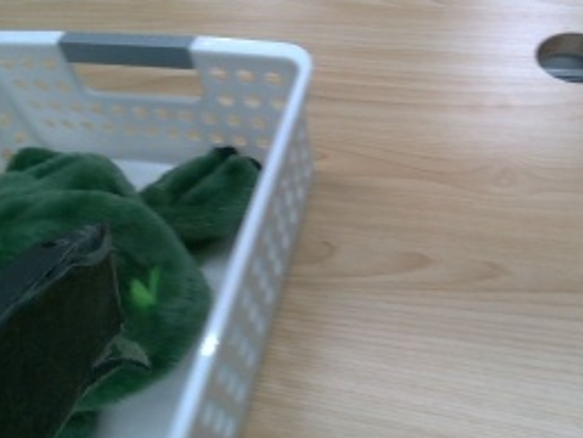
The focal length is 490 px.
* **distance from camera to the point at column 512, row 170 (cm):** 27
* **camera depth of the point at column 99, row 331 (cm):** 8
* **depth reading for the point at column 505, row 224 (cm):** 25
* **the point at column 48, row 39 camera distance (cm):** 27
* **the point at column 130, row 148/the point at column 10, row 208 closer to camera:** point at column 10, row 208
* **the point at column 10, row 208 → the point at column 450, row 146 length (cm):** 23
